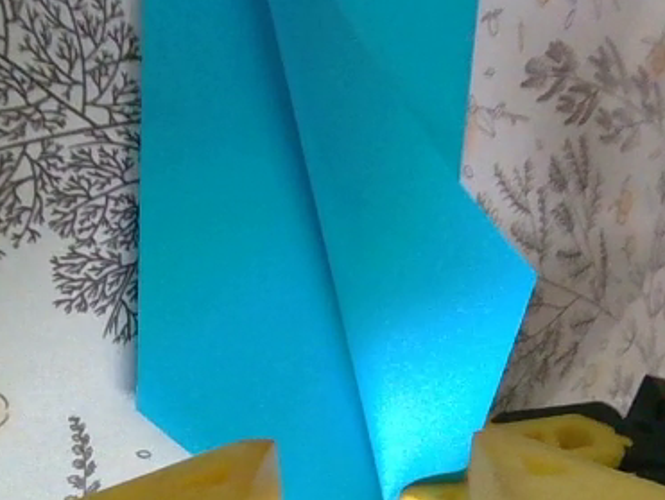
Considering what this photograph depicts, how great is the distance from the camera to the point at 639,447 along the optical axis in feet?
0.630

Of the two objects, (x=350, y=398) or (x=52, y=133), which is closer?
(x=52, y=133)

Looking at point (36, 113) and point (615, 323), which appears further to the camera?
point (615, 323)

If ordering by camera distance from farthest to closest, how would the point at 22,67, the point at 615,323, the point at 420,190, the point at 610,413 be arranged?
the point at 615,323 → the point at 610,413 → the point at 420,190 → the point at 22,67

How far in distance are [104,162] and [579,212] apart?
17.6cm

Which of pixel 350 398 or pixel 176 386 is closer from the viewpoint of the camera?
pixel 176 386

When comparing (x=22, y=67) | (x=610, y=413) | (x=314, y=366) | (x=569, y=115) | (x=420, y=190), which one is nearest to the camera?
(x=22, y=67)

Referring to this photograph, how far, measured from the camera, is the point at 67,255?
12.9 cm

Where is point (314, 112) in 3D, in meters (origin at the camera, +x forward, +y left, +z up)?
(0.145, 0.004, 0.029)

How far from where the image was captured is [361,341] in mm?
166

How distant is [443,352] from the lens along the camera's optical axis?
0.531ft

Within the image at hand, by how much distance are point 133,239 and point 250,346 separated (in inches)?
1.43

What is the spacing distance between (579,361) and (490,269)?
136 millimetres

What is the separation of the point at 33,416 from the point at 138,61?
6.8cm

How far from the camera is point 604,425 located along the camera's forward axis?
198 mm

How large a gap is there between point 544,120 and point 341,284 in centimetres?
10.4

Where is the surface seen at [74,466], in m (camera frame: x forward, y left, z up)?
(0.137, 0.049, -0.041)

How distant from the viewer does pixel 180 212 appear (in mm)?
140

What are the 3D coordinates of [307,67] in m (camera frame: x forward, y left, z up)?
(0.141, 0.005, 0.037)

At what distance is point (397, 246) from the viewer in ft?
0.500

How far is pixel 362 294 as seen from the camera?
160 millimetres

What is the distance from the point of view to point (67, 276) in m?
0.130

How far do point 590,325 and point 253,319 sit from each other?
0.163 meters
